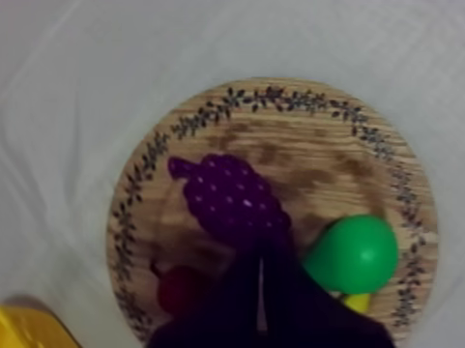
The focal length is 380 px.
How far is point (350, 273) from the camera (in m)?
0.284
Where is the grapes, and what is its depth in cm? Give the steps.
Location: (231, 197)
Edges: (197, 221), (264, 180)
Apparent size = √((264 - 197)² + (221 - 180)²) = 79 px
Physical size ≈ 6.7 cm
Depth = focal length · physical size / apparent size = 380 · 6.7 / 79 = 32.2 cm
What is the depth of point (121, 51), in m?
0.400
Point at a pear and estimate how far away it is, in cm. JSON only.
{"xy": [353, 252], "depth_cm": 28.3}
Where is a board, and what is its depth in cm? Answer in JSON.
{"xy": [313, 120], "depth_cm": 35.1}
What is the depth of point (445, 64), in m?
0.349
